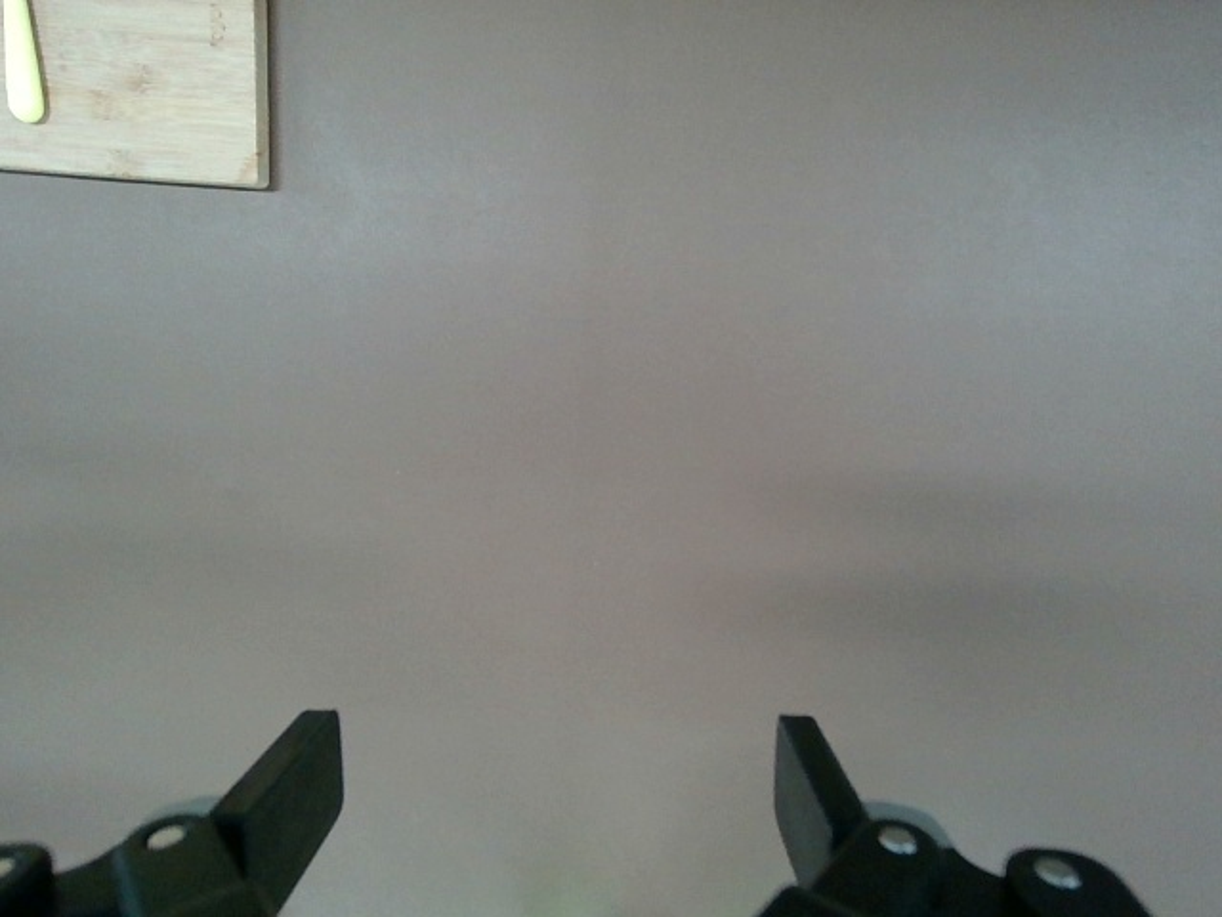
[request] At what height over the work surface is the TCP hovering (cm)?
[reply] 40.4 centimetres.
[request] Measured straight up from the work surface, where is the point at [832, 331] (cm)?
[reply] 0.0 centimetres.
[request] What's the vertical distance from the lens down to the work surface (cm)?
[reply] 55.1 centimetres.
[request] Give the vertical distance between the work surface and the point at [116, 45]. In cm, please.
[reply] 1.6 centimetres.
